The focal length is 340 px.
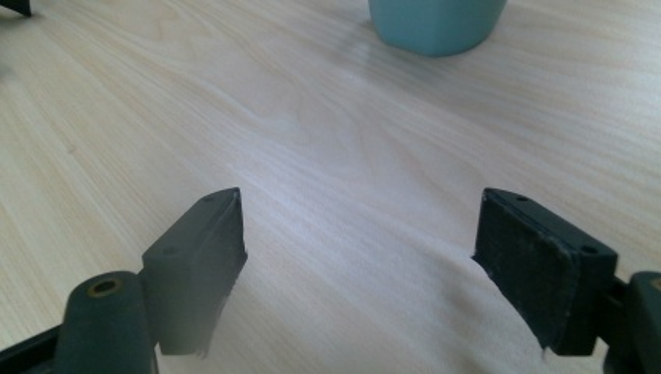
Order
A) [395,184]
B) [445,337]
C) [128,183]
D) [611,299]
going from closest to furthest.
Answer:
[611,299] < [445,337] < [395,184] < [128,183]

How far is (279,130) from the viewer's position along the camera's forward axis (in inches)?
6.95

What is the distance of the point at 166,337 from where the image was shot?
0.069m

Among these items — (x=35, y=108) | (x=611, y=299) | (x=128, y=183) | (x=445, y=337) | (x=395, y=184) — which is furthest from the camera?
(x=35, y=108)

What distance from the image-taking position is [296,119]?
178mm

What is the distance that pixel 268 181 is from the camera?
16.2 centimetres

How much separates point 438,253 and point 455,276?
0.011m

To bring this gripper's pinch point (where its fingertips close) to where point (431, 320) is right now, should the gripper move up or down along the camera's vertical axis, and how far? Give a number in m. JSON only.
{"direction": "down", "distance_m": 0.042}

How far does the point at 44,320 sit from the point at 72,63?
177 millimetres

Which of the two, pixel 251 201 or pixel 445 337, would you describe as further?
pixel 251 201

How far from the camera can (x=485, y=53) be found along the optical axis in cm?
18.2

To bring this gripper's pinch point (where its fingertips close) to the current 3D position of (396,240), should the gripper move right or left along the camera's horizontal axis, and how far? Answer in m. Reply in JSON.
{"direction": "right", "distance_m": 0.019}

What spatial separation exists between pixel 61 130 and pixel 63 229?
0.234ft

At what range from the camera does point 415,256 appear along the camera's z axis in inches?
5.32

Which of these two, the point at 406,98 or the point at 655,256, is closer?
the point at 655,256

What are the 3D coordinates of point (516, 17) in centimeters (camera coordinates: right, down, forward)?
(10.7, -9.7, 19.2)

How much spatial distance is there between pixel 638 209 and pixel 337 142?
0.413ft

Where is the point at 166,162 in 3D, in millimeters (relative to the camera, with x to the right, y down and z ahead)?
(-86, -12, 177)

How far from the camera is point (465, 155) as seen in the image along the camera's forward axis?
15.4 cm

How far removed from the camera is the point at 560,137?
15.1 centimetres

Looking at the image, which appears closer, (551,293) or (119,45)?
(551,293)

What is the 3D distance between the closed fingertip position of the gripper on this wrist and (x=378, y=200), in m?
0.039

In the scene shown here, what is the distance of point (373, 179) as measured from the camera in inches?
6.08

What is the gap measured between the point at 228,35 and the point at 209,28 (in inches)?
0.68

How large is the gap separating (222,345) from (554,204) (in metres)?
0.143

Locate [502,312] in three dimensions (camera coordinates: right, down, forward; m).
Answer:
(0.062, 0.045, 0.121)

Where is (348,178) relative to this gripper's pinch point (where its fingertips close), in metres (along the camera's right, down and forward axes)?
(0.000, -0.010, 0.044)
